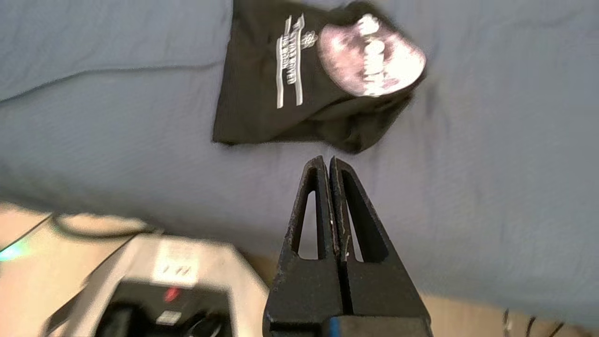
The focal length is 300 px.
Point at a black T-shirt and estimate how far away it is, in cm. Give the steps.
Location: (323, 75)
Edges: (224, 68), (418, 81)
Apparent size = √((418 - 224)² + (81 - 68)²) = 194 px
Actual size ≈ 25.8 cm
Depth = focal length · actual size / apparent size = 300 · 25.8 / 194 = 39.9 cm
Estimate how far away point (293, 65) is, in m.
0.38
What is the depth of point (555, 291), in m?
0.38
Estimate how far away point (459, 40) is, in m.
0.44
